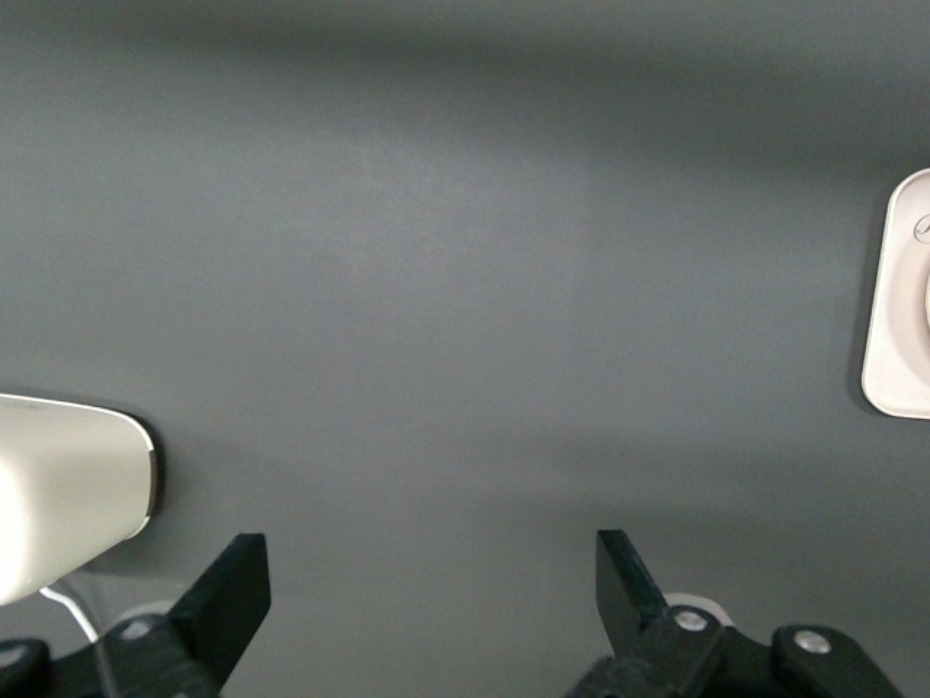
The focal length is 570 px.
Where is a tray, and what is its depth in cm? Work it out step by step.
Pixel: (890, 365)
Edges: (895, 188), (895, 416)
Size in the image = 416 − 188 = 228 px
True size ≈ 20.4 cm
Depth = focal length × true size ÷ size in the image = 570 × 20.4 ÷ 228 = 51.0 cm
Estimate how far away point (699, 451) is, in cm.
53.2
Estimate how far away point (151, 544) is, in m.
0.59
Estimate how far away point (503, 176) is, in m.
0.52
